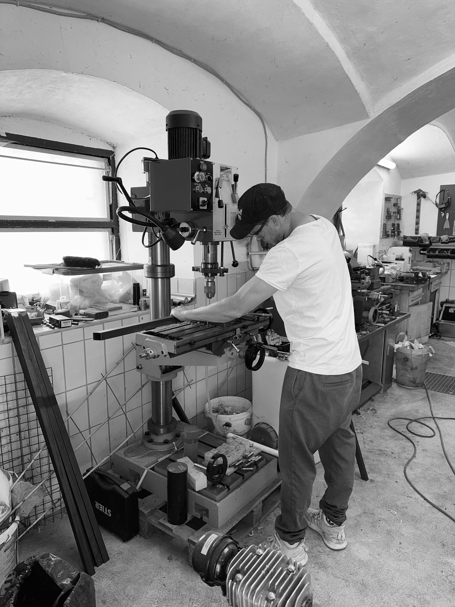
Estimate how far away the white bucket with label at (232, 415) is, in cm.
244.7
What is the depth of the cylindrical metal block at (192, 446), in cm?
199.9
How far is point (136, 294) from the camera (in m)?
2.40
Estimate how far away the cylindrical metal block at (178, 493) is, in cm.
173.5
